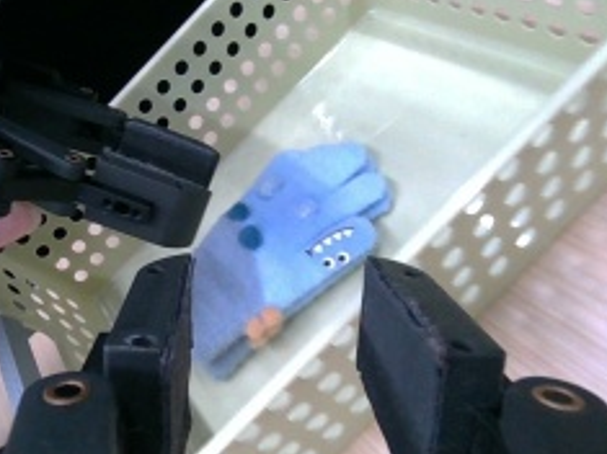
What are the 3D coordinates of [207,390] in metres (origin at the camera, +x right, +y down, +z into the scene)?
(-0.048, 0.083, 0.275)

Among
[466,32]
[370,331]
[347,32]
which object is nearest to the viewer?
[370,331]

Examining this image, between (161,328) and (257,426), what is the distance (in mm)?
118

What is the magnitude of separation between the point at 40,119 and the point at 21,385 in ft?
0.371

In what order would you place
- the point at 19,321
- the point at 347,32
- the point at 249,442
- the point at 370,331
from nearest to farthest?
the point at 370,331, the point at 249,442, the point at 19,321, the point at 347,32

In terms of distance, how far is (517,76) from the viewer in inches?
11.65

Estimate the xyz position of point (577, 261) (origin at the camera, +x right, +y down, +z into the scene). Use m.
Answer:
(0.106, 0.014, 0.237)

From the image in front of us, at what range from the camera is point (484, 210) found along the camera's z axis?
19.0 centimetres

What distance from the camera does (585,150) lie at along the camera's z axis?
218mm

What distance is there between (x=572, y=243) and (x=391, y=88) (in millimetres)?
137

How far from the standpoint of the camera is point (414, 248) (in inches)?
6.84

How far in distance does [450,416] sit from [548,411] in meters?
0.011

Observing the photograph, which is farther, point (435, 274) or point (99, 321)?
point (99, 321)

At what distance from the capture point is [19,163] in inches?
6.59

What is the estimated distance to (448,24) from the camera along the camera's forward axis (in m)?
0.325

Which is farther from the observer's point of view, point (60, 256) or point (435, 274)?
point (60, 256)

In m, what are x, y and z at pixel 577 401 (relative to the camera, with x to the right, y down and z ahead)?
(0.032, 0.021, 0.071)

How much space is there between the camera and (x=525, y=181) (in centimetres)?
19.9

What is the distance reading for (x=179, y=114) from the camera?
33.0cm

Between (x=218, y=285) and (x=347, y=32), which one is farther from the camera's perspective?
(x=347, y=32)

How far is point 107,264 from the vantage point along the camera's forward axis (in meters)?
0.347

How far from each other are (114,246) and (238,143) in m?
0.104

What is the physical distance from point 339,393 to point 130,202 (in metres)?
0.100
